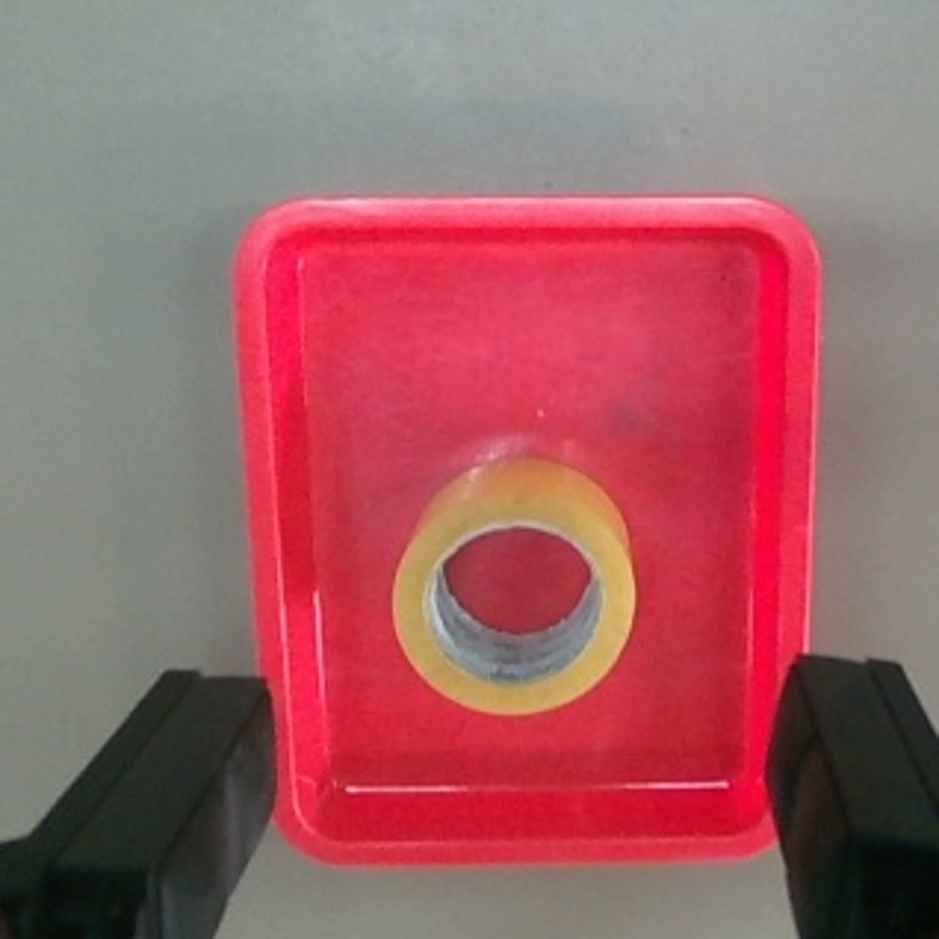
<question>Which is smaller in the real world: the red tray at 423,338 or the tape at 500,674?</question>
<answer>the tape</answer>
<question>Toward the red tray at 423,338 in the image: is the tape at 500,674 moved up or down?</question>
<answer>up</answer>
